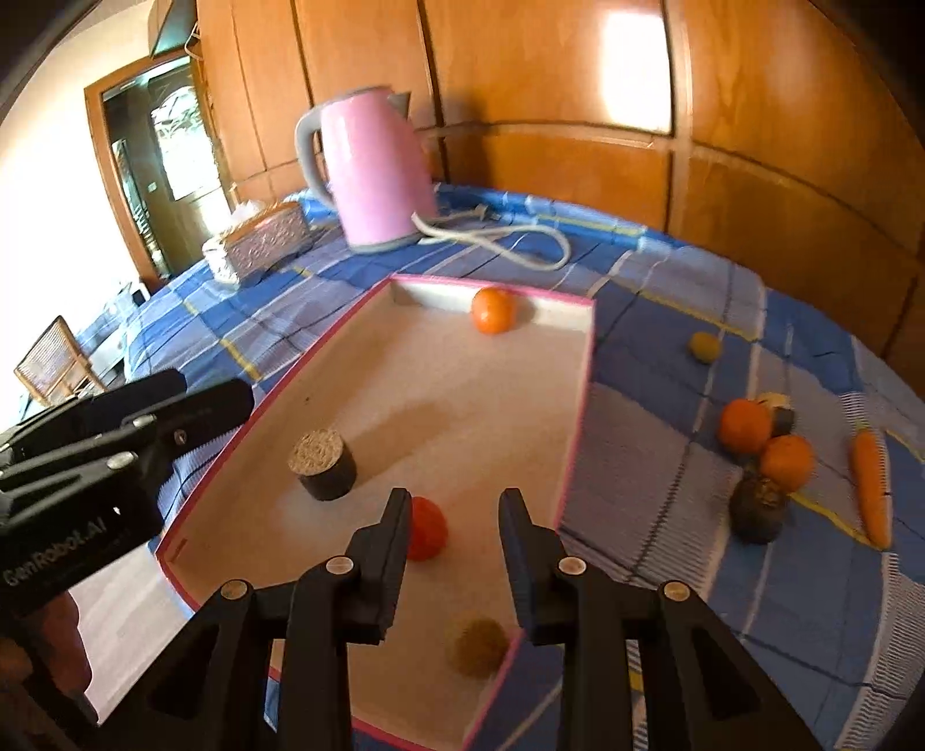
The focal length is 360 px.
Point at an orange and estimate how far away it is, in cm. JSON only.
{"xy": [493, 311], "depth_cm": 26.9}
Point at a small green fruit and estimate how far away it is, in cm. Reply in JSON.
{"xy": [704, 345], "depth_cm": 24.1}
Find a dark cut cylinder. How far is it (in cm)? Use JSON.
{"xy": [324, 463], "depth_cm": 17.9}
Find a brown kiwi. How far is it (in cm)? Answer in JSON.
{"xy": [477, 646], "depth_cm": 11.4}
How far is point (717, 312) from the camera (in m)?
0.28
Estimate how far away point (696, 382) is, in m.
0.23
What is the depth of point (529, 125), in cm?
39.8
